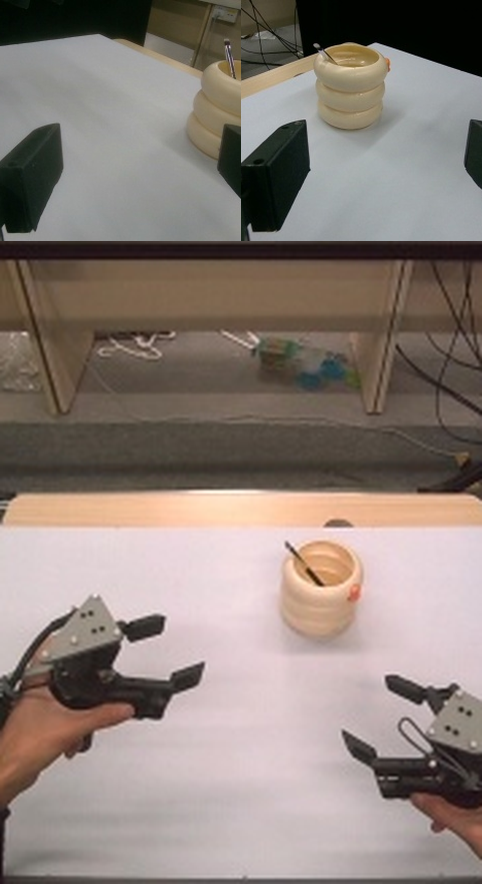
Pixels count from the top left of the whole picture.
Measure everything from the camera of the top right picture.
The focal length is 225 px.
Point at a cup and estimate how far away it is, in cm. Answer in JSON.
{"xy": [350, 86], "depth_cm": 28.1}
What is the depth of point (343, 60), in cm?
34.9
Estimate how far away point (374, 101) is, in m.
0.31
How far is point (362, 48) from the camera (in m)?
0.34
